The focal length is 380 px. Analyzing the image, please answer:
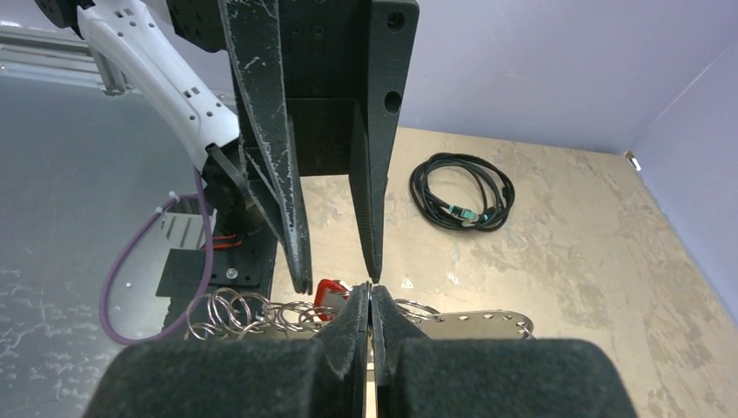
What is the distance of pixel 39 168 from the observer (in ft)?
1.696

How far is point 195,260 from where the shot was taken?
18.69 inches

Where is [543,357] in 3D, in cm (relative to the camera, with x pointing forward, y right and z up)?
(3.4, 1.5, -1.3)

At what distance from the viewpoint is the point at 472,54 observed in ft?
2.146

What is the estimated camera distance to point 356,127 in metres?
0.188

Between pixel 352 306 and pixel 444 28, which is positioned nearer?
pixel 352 306

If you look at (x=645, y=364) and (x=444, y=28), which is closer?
(x=645, y=364)

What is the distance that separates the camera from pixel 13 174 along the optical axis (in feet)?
1.651

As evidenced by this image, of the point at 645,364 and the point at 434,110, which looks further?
the point at 434,110

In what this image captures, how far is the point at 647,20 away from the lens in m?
0.624

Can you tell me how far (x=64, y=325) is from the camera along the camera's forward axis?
40.3 centimetres

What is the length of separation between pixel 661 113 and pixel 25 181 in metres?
1.111

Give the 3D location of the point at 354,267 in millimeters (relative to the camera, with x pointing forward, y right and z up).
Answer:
(519, -29, -73)

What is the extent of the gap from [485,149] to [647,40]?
327mm

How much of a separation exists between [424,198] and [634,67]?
1.585 ft

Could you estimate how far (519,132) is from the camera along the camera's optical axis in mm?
794

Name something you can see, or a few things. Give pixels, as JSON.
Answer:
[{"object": "coiled black cable", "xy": [461, 192]}]

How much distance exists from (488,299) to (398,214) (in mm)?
182
